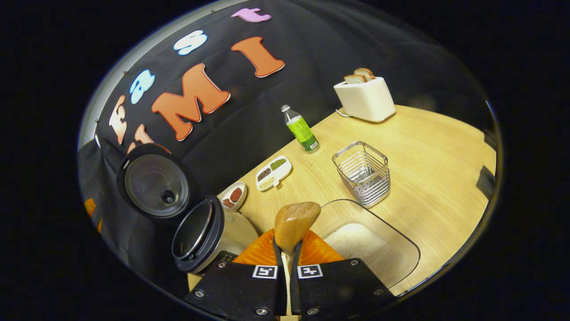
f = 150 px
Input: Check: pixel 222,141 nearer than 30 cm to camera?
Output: No.
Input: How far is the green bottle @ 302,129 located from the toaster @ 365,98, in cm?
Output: Close to 24.3 cm.
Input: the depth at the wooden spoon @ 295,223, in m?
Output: It's roughly 0.096 m from the lens.
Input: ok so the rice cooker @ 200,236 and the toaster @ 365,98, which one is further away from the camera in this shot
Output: The more distant is the toaster.
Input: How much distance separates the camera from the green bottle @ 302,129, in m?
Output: Maybe 0.451 m.
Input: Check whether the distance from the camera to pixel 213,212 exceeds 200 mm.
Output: Yes.
